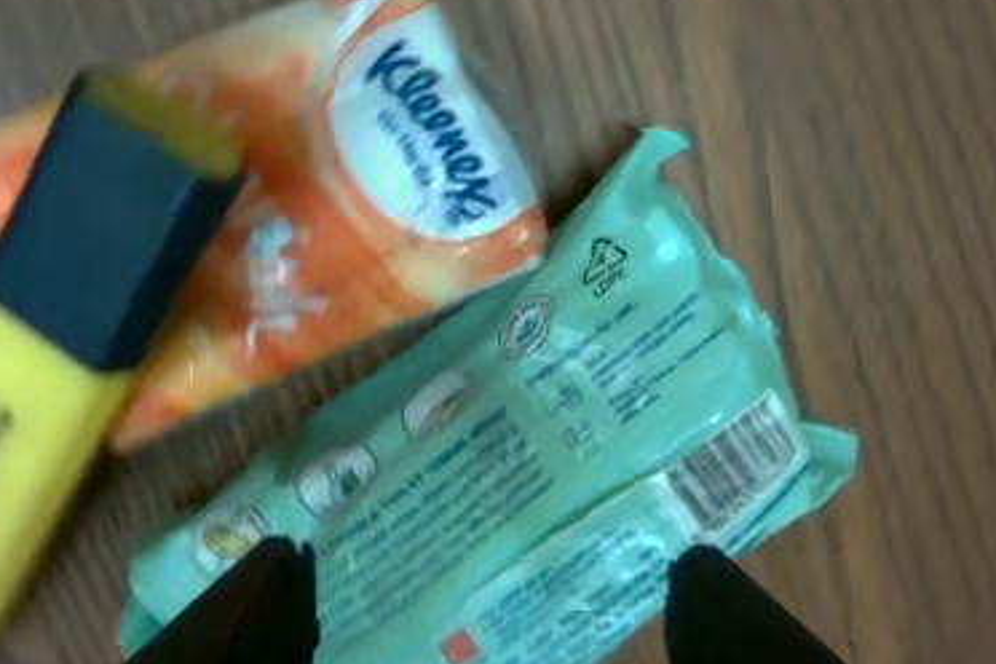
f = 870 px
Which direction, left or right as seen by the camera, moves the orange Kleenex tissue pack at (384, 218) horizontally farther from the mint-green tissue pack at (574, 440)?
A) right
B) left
B)
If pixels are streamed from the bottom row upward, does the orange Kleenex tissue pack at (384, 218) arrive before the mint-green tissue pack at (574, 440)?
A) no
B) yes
A)
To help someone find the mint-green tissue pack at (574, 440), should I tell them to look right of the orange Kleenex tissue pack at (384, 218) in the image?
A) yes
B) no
A)
